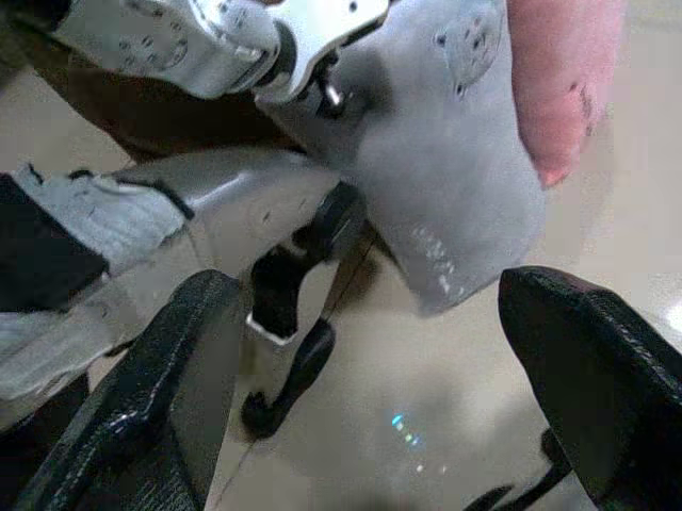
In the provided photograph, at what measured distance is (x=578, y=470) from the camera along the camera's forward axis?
7.9 cm

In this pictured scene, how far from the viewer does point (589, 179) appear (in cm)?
65.6

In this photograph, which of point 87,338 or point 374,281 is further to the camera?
point 374,281

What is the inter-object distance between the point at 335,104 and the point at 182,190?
0.167 metres

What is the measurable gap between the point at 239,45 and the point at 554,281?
0.229 meters

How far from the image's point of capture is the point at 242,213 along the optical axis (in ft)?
0.987

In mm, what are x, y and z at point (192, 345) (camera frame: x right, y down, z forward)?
(-24, 15, 70)

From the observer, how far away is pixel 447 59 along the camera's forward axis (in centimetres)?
38.0

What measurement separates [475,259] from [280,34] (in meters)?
0.386

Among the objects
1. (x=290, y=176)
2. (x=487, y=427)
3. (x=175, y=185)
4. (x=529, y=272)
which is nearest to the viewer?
(x=529, y=272)

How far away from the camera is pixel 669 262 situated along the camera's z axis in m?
0.588

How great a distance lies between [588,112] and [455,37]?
0.295 meters

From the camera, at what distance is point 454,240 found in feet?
1.735

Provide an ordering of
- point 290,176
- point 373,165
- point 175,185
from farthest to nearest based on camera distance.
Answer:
1. point 373,165
2. point 290,176
3. point 175,185

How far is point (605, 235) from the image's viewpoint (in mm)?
619

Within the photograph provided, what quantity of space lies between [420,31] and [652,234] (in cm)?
47.7

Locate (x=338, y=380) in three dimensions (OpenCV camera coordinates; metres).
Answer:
(-0.003, 0.188, 0.642)

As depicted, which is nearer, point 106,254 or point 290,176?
point 106,254

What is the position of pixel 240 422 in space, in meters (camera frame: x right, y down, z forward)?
(-0.149, 0.251, 0.645)

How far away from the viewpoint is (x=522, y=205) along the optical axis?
542 millimetres

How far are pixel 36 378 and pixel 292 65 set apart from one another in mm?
235

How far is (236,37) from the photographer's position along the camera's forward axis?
24.4cm

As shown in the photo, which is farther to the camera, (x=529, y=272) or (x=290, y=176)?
(x=290, y=176)
